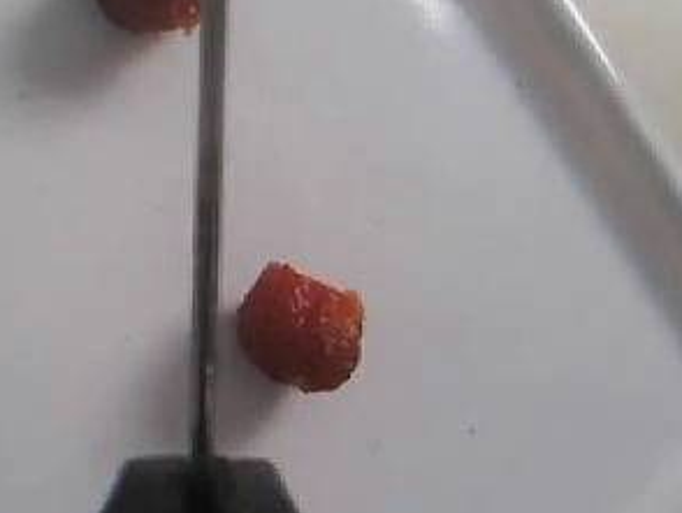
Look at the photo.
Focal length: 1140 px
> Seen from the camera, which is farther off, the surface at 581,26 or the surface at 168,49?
The surface at 581,26.
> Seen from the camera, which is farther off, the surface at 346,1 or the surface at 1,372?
The surface at 346,1.
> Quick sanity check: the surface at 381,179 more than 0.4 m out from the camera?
No.
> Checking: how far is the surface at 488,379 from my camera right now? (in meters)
0.261 m.
